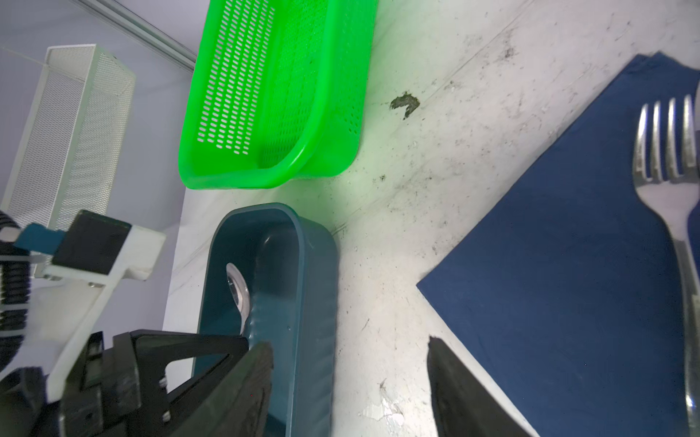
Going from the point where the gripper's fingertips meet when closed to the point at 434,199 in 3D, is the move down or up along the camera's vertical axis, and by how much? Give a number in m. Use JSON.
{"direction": "up", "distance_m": 0.060}

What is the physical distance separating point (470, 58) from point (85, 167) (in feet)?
1.694

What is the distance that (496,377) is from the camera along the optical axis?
16.3cm

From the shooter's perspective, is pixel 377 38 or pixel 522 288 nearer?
pixel 522 288

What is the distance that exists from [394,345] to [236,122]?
349mm

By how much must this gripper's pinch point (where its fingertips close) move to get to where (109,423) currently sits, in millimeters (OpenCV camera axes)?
(-117, 49, 28)

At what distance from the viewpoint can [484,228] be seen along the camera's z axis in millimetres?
182

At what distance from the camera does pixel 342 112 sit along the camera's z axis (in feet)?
0.734

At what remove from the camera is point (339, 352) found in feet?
0.792

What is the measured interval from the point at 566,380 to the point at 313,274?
178 mm

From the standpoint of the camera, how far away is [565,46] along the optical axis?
17.5 centimetres

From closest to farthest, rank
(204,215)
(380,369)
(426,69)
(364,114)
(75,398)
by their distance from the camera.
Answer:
(75,398)
(380,369)
(426,69)
(364,114)
(204,215)

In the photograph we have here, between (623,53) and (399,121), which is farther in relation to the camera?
(399,121)

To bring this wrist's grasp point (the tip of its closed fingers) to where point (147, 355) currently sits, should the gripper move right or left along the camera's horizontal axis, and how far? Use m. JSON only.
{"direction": "left", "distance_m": 0.123}

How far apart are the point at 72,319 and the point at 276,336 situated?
0.612 feet

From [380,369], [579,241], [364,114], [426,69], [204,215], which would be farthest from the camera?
[204,215]

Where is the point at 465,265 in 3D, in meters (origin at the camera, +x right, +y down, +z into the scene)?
(0.090, 0.038, 0.186)

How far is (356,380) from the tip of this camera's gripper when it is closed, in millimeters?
161

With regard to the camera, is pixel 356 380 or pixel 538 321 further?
pixel 356 380

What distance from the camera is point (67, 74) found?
15.96 inches

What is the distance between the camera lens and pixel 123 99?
41.1 centimetres

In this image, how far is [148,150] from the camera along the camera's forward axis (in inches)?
21.13

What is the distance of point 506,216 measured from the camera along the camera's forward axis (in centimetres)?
17.5

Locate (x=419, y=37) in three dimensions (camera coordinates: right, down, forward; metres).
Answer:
(0.074, -0.167, 0.249)

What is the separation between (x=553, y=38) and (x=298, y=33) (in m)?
0.329

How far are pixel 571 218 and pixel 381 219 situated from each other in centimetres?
13.7

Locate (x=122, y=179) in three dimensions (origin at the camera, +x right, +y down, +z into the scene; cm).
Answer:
(-45.9, -6.3, 50.2)
